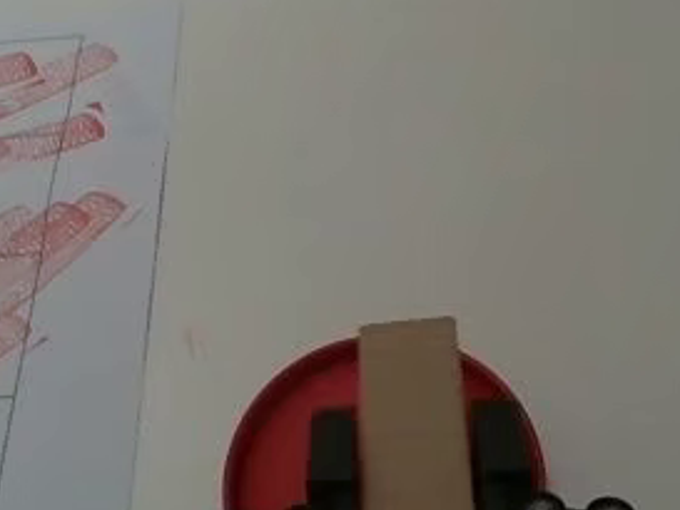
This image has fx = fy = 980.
### Measure how far the red disc at <272, 419> and the stamp at <409, 369> are from each other.
53 mm

### Is the stamp at <409, 369> less than 90 mm away from where the picture was taken? (yes/no)
no

### Work out which of the red disc at <272, 419> and the surface at <95, 41> is closer to the camera.
the red disc at <272, 419>

### checking depth order, the surface at <280, 60> or the surface at <419, 424> nearer the camera?
the surface at <419, 424>

### From where this photo was taken, how far away is the surface at <342, 145>?
268 mm

### Estimate the true distance between the surface at <95, 41> and the surface at <419, 424>.
182 mm

### How far is the surface at <280, 60> to the surface at <70, 426>?
121 mm

